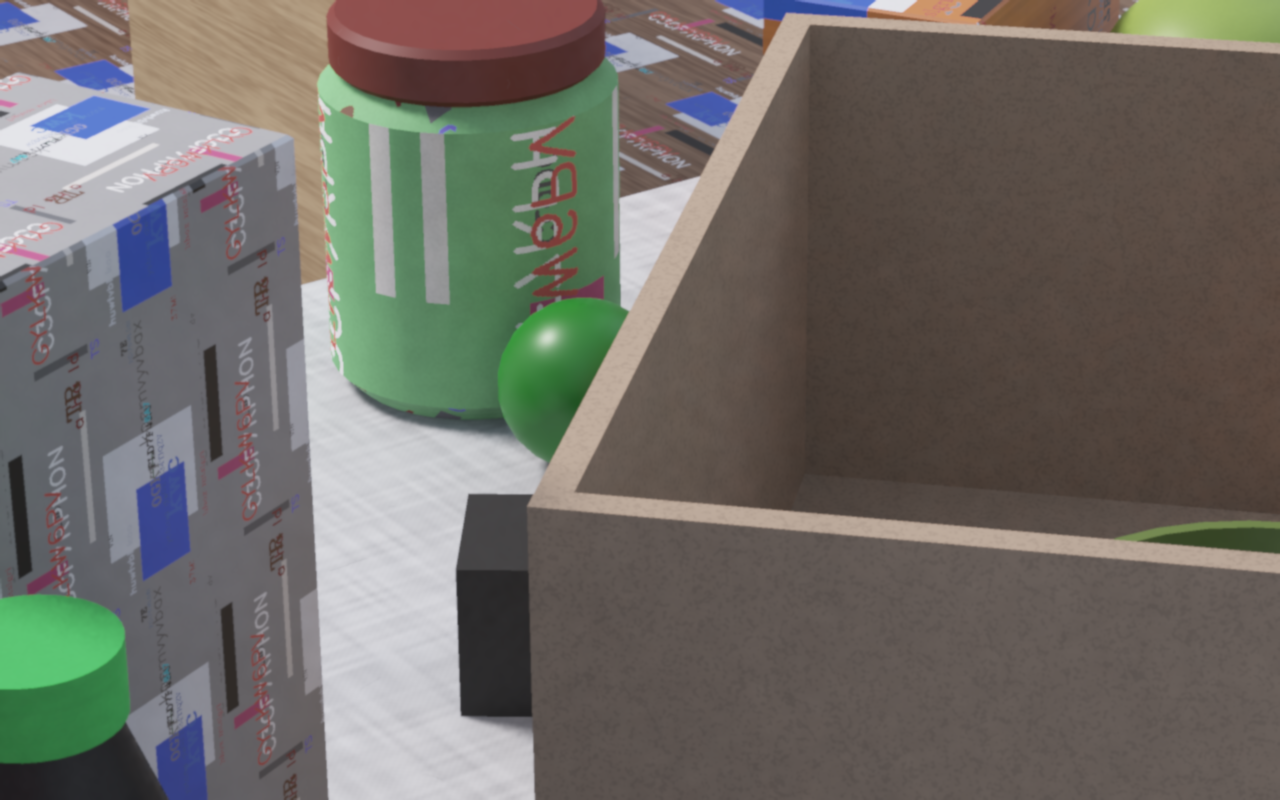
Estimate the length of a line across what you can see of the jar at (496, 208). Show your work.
True size: about 7.5 cm
Edge pixels: (324, 211), (619, 207)
Size in the image = sqrt((619 - 324)^2 + (211 - 207)^2) = 295 px
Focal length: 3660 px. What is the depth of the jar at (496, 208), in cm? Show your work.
Depth = focal length * true size / size in the image = 3660 * 7.5 / 295 = 93.1 cm
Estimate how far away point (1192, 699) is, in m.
0.620
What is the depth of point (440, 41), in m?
0.901
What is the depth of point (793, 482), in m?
0.886
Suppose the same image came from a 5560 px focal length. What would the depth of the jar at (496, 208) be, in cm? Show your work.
Depth = focal length * true size / size in the image = 5560 * 7.5 / 295 = 141.4 cm
